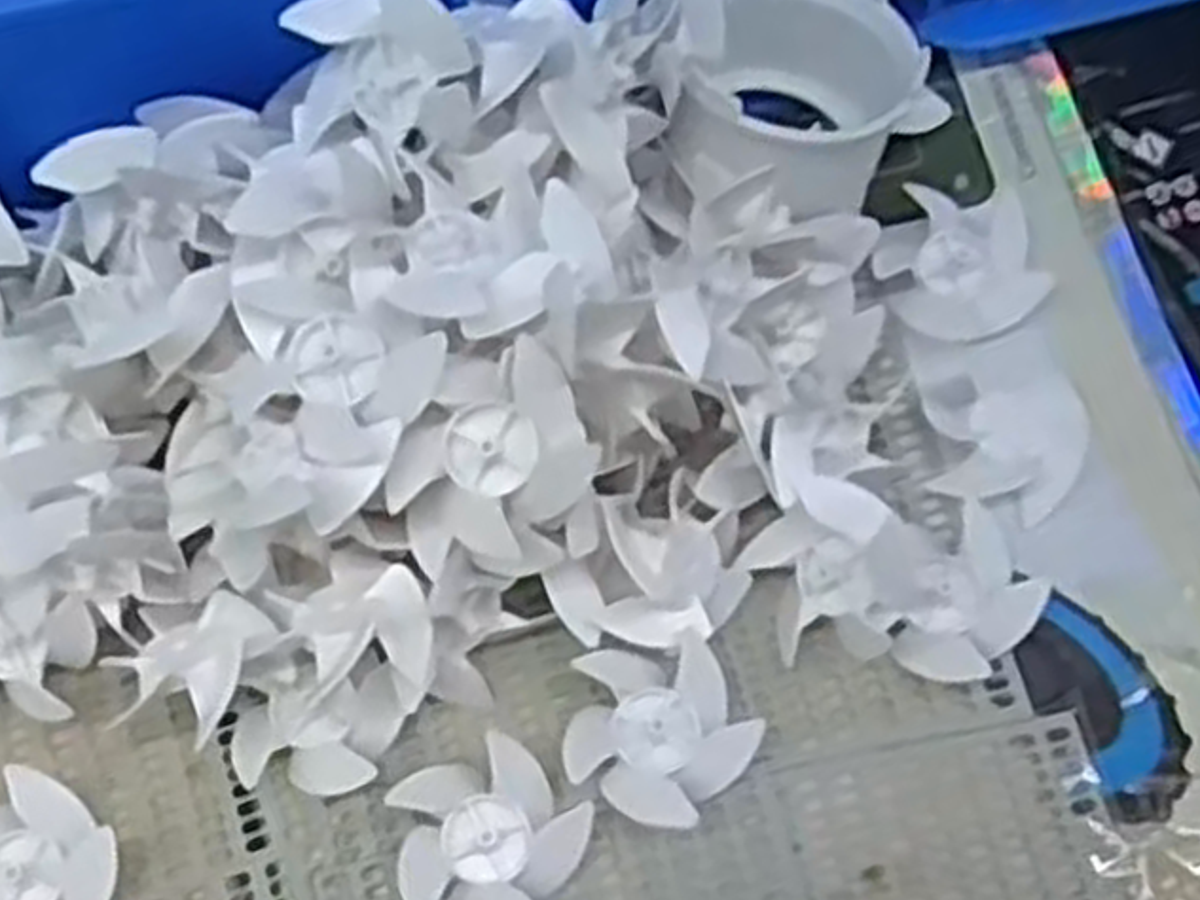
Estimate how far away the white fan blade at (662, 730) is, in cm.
30.6
